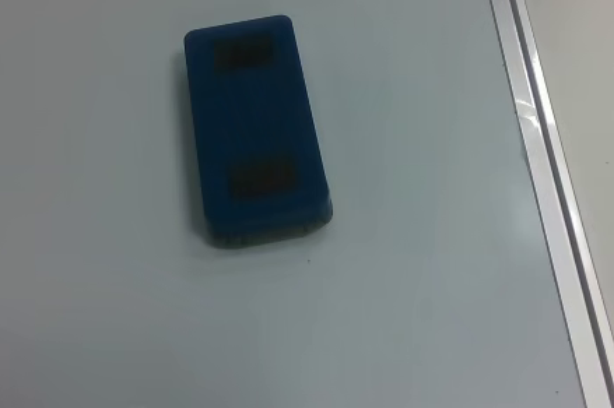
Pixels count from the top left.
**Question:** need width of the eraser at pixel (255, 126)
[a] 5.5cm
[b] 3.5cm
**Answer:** a

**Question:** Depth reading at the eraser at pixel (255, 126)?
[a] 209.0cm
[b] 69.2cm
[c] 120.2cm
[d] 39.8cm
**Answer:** d

